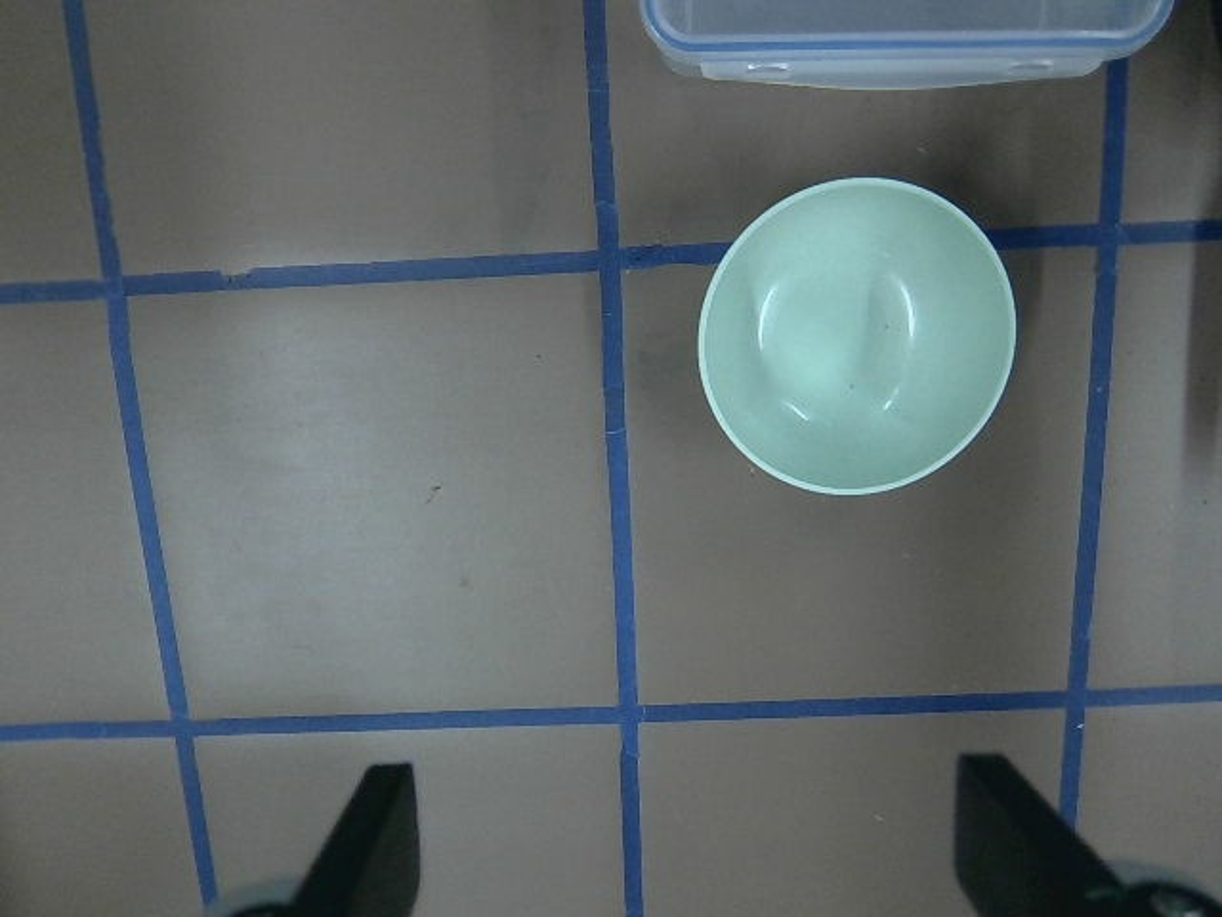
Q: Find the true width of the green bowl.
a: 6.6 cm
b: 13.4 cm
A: b
